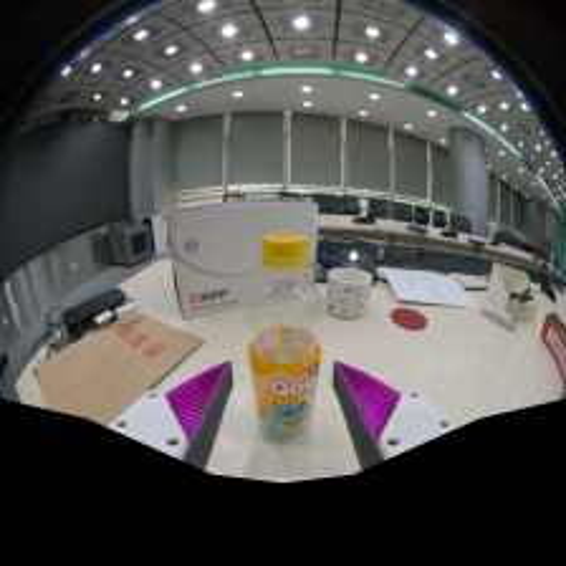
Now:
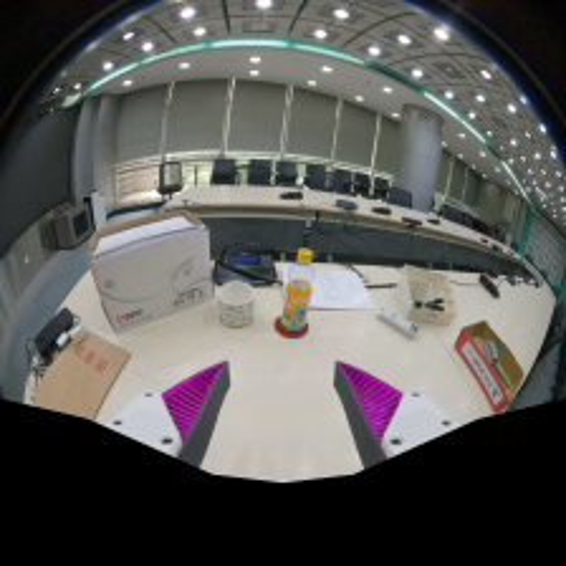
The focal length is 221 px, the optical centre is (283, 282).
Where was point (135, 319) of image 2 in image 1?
[215, 303]
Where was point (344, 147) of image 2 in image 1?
[401, 179]
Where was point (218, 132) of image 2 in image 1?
[279, 166]
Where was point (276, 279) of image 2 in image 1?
[379, 277]
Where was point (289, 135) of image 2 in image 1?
[349, 169]
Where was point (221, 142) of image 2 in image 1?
[283, 176]
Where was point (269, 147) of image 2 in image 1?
[330, 182]
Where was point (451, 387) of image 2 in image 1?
[546, 370]
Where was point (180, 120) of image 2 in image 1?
[240, 152]
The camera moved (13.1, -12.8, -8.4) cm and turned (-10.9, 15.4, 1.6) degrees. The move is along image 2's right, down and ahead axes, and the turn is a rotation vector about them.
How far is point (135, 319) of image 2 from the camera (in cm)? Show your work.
Match in image 1: (215, 303)
Lens distortion: too large to triangulate
Depth ≈ 47.2 cm
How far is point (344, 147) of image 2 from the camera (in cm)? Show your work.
Match in image 1: (401, 179)
Lens distortion: too large to triangulate
Depth ≈ 493.0 cm
